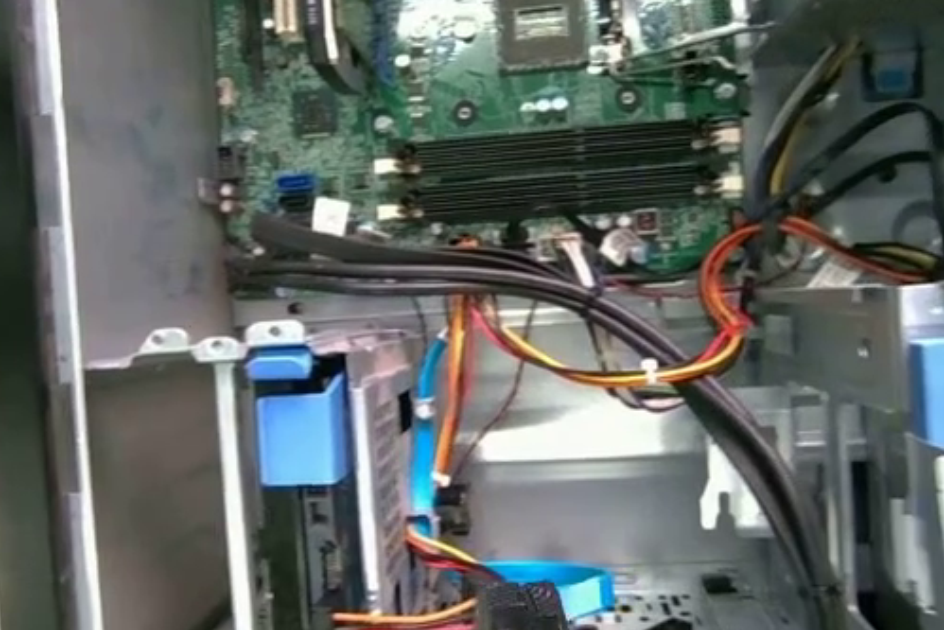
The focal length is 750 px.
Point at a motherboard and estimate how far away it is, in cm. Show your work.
Position in the image: (475, 46)
Edges: (218, 65), (736, 65)
Span in the image = 736 - 218 = 518 px
Actual span ≈ 24.3 cm
Depth = focal length × actual span / span in the image = 750 × 24.3 / 518 = 35.2 cm
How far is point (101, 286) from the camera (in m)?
0.268
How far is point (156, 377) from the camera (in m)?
0.298
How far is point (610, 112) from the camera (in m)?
0.341
